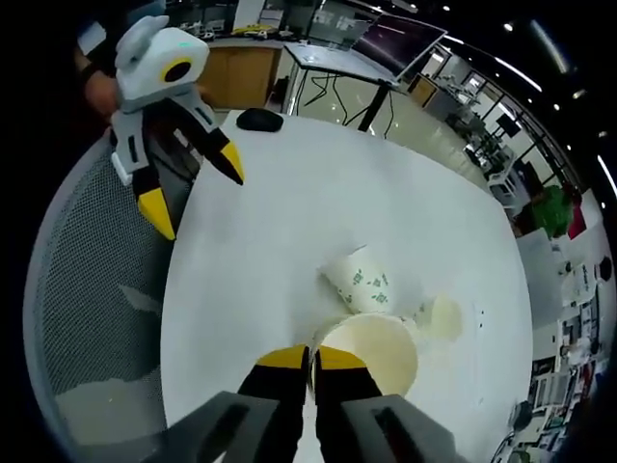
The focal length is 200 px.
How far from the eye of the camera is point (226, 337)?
208 millimetres

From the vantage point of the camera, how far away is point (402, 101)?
272.1 centimetres

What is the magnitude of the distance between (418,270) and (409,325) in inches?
5.50

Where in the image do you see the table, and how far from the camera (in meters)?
(270, 231), 0.278 meters

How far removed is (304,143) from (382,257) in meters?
0.27

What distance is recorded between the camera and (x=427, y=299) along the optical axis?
30.2cm

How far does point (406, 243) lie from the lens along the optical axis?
33.7 centimetres

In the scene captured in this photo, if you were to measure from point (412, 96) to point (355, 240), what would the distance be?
4.87 m

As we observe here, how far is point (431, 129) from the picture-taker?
2477 mm

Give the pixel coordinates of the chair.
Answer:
[87,318]

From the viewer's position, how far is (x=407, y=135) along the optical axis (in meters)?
2.02

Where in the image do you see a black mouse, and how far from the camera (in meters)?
(260, 120), 0.347 meters

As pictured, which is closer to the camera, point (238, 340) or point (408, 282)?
point (238, 340)

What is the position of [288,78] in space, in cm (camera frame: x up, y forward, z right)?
(156.9, 140.1, -20.3)

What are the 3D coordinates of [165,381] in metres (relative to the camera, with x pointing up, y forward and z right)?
(-0.168, 0.158, -0.180)

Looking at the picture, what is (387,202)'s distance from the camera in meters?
0.37

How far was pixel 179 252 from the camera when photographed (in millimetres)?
231

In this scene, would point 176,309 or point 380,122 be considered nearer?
point 176,309

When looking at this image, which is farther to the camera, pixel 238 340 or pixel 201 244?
pixel 201 244

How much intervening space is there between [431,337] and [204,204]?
35.9 cm
